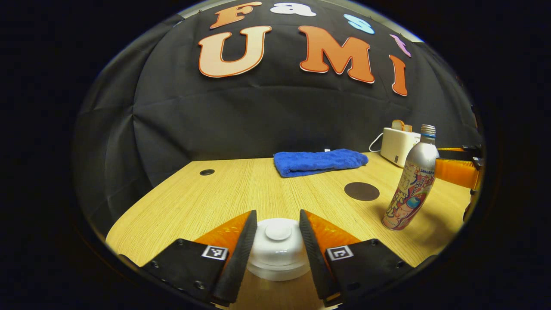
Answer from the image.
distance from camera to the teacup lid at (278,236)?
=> 0.111 m
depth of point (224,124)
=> 0.492 m
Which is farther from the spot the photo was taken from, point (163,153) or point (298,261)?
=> point (163,153)
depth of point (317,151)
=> 0.585 m
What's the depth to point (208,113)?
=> 0.462 m
